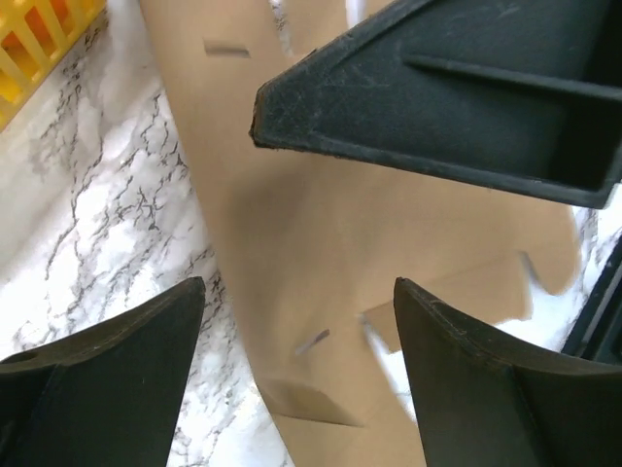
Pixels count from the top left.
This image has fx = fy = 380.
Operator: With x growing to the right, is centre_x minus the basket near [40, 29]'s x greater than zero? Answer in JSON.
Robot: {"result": "yes"}
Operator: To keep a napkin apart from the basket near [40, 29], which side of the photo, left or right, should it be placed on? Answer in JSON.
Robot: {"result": "right"}
